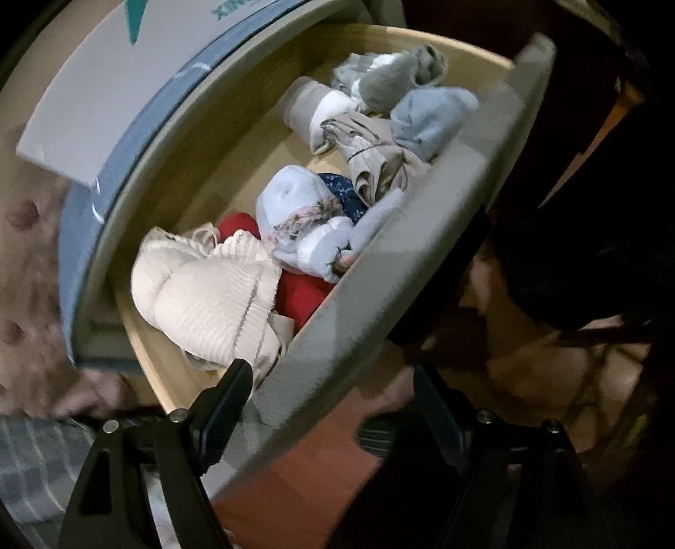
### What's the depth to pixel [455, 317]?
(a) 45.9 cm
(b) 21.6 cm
(a) 45.9 cm

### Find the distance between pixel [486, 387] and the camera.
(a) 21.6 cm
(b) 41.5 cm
(b) 41.5 cm

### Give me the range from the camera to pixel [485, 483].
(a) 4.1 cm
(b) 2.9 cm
(a) 4.1 cm

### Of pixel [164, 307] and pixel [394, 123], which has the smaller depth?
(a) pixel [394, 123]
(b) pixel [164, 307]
(b) pixel [164, 307]

